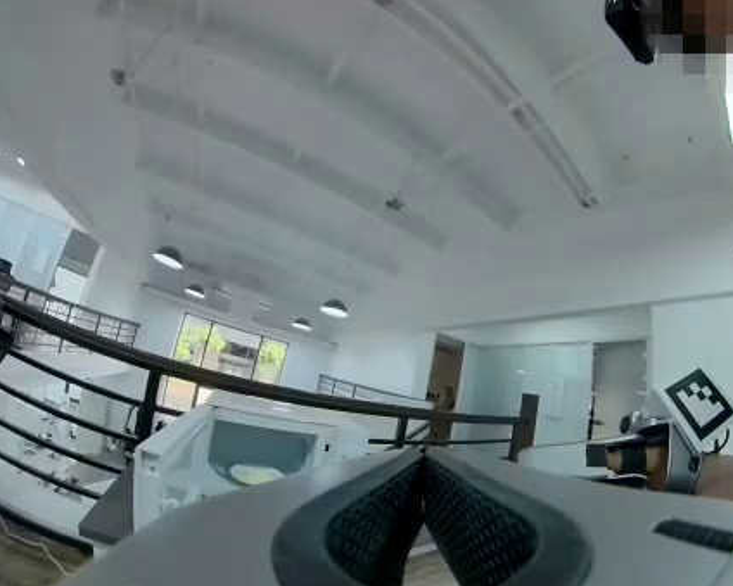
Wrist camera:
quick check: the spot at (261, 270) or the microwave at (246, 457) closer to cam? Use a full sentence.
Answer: Comparing the spot at (261, 270) with the microwave at (246, 457), the nearer to the camera is the microwave at (246, 457).
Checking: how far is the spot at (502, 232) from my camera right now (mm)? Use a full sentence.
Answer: The distance between the lens and the spot at (502, 232) is 3584 mm.
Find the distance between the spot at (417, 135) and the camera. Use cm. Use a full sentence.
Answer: The camera sees the spot at (417, 135) at a depth of 276.0 cm.
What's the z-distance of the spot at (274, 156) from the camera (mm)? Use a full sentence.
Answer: In camera coordinates, the spot at (274, 156) has a depth of 3633 mm.
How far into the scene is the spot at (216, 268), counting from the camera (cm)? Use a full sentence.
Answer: Measured from the camera, the spot at (216, 268) is 702.6 cm away.
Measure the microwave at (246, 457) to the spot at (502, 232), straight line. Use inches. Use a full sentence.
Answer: The microwave at (246, 457) and the spot at (502, 232) sit about 157.9 in from each other.
